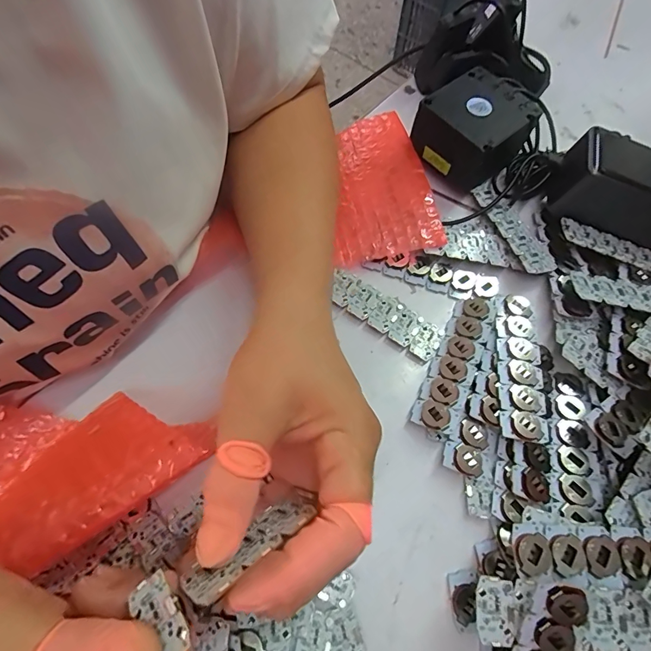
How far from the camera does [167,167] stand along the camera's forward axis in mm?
211

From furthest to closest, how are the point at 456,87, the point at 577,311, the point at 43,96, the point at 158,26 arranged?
1. the point at 456,87
2. the point at 577,311
3. the point at 158,26
4. the point at 43,96

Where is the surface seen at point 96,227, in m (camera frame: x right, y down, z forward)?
(-0.108, -0.046, 0.187)

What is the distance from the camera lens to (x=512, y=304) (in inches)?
11.64

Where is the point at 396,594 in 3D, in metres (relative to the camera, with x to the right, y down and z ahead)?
(0.041, 0.157, 0.232)

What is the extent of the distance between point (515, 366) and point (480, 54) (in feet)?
0.952

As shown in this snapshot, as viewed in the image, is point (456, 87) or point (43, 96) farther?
point (456, 87)

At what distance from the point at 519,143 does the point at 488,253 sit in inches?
4.42

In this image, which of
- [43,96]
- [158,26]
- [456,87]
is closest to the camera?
[43,96]

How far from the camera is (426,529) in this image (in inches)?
9.59

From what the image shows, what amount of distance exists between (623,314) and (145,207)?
1.048 ft

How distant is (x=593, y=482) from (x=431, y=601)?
12.3 cm

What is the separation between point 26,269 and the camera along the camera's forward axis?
0.180 metres

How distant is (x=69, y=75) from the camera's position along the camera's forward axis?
0.513 feet

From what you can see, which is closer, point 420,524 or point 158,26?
point 158,26

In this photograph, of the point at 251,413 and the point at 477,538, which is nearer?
the point at 251,413

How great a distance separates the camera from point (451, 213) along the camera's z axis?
355 mm

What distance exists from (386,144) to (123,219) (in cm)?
23.7

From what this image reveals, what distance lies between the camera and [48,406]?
0.833 ft

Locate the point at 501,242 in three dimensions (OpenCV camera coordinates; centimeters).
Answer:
(14.2, -6.7, 32.0)

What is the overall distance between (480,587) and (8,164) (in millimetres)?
288

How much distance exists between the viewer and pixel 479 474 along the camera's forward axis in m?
0.248

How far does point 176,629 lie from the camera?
5.52 inches
